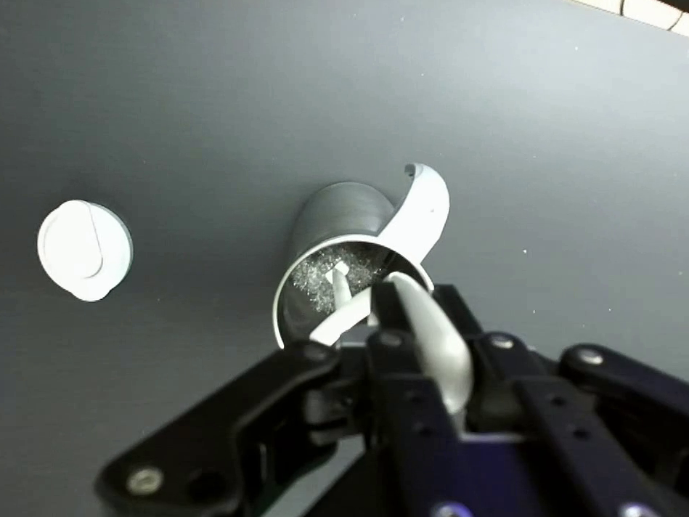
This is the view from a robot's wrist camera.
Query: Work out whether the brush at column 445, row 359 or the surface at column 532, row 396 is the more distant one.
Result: The brush at column 445, row 359.
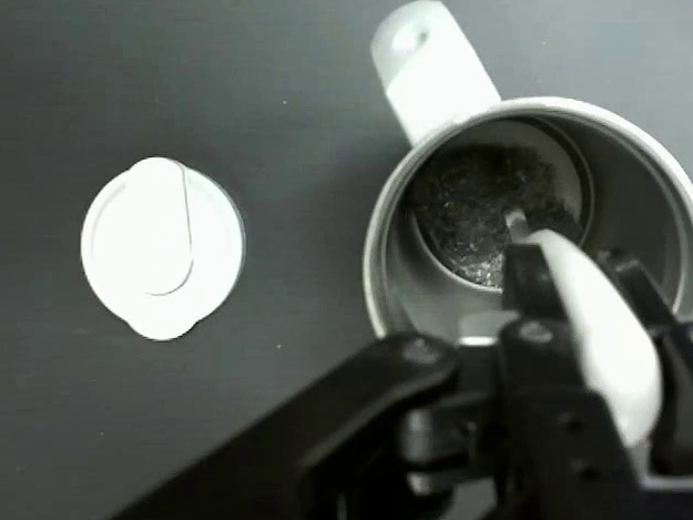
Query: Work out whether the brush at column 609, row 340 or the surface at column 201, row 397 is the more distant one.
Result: The surface at column 201, row 397.
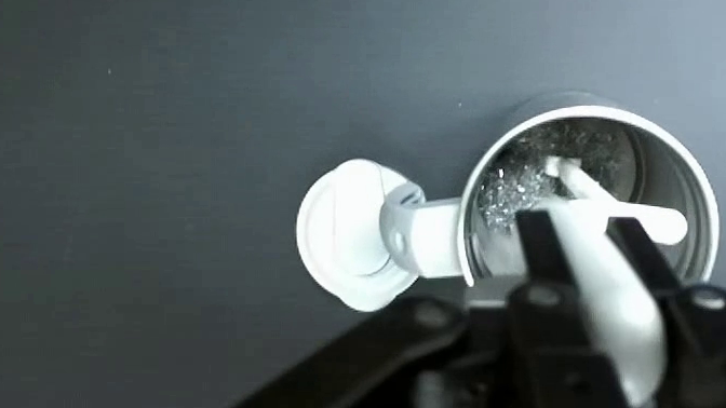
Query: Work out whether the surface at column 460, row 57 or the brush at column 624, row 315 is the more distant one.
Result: The surface at column 460, row 57.
